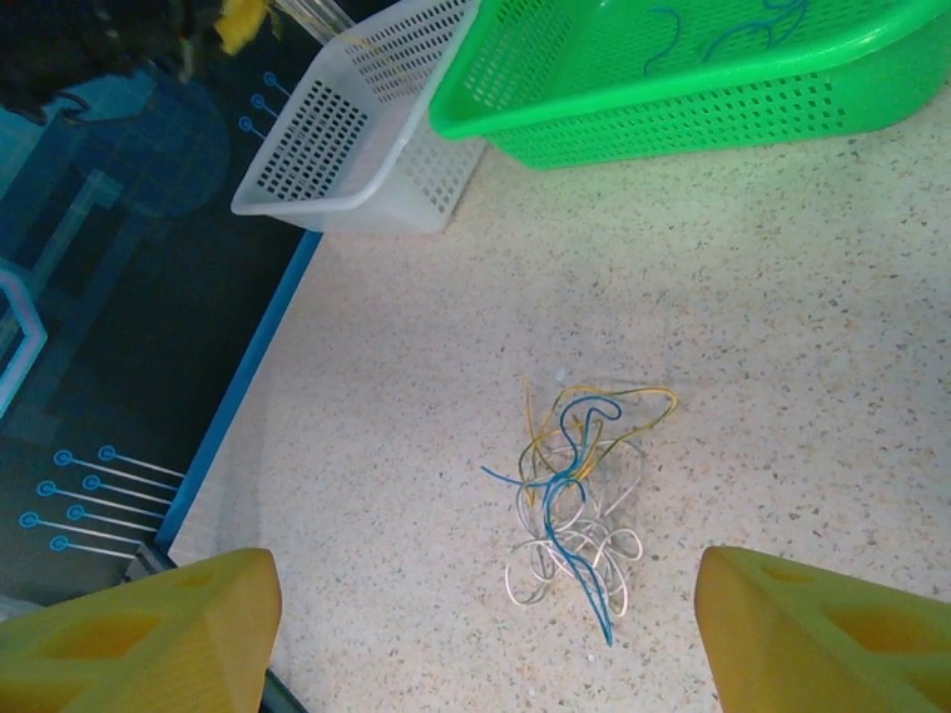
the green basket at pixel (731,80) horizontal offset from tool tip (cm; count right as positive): 12.3
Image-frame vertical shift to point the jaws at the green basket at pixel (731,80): up
